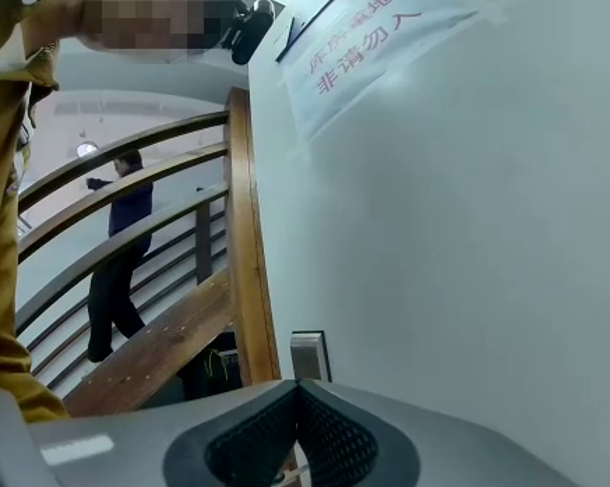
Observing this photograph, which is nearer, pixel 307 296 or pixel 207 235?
pixel 307 296

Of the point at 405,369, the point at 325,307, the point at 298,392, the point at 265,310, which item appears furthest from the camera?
the point at 265,310

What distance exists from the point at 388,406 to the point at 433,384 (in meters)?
0.124

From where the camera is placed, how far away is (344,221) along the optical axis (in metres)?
0.251

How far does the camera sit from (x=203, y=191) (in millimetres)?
750

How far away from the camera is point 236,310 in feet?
2.224

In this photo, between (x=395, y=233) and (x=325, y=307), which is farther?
(x=325, y=307)

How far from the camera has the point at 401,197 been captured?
196 mm

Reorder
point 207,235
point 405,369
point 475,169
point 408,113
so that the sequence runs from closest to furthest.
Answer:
point 475,169 < point 405,369 < point 408,113 < point 207,235

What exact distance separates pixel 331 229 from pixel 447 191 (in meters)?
0.138

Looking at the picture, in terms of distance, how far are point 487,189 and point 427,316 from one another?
116mm

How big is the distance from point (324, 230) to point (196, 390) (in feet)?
4.148

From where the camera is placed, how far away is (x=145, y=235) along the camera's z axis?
0.602m

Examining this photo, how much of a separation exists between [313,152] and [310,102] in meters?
0.098

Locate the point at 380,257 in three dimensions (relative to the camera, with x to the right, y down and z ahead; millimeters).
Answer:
(77, 13, 207)

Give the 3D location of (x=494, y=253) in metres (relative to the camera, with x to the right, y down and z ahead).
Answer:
(0.142, 0.002, 0.128)

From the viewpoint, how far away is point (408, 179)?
19.2 cm

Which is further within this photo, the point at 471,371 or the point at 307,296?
the point at 307,296

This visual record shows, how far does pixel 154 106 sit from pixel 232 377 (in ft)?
9.758

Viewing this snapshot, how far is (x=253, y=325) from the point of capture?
62.9 cm

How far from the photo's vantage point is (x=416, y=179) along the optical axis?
7.29 inches

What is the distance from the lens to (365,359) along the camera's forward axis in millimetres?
202

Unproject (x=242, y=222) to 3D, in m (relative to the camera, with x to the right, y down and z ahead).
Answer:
(-0.223, -0.078, 0.740)
